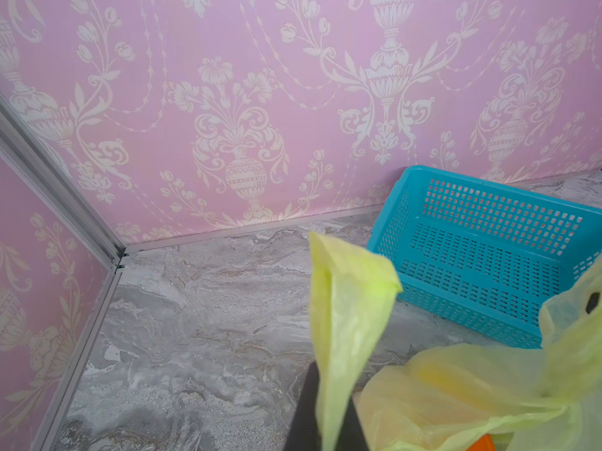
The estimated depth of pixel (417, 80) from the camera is 46.9 cm.
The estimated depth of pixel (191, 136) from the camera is 51.3 cm.
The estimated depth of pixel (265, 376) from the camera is 43.8 cm.
